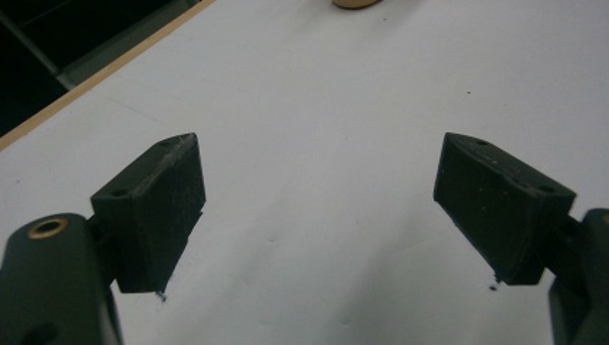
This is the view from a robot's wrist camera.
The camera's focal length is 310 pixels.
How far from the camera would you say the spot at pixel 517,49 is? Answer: The range from the camera to the spot at pixel 517,49 is 208 mm.
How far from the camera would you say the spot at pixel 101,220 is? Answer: The range from the camera to the spot at pixel 101,220 is 70 mm.
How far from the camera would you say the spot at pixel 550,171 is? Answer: The range from the camera to the spot at pixel 550,171 is 147 mm.
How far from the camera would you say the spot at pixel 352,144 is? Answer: The range from the camera to the spot at pixel 352,144 is 193 mm.
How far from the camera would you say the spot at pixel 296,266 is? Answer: The range from the camera to the spot at pixel 296,266 is 151 mm.
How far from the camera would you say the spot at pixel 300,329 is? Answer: The range from the camera to the spot at pixel 300,329 is 132 mm.
